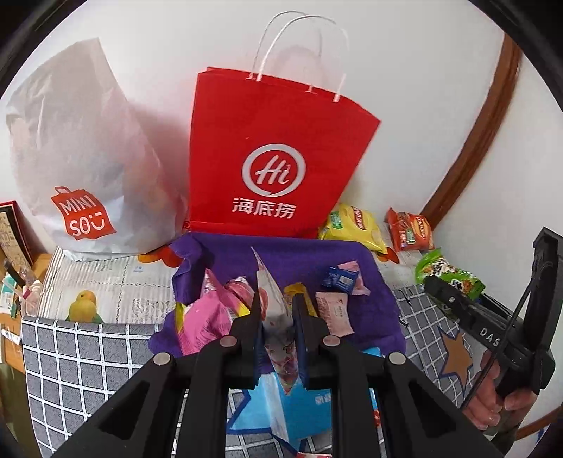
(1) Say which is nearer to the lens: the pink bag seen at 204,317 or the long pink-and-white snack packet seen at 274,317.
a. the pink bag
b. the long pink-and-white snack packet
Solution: b
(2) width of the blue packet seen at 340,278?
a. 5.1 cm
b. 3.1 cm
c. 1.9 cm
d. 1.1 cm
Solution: a
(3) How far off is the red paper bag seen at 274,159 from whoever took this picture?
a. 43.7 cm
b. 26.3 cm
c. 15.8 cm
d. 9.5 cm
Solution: b
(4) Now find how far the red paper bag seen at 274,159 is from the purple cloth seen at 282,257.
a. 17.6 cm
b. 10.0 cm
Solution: a
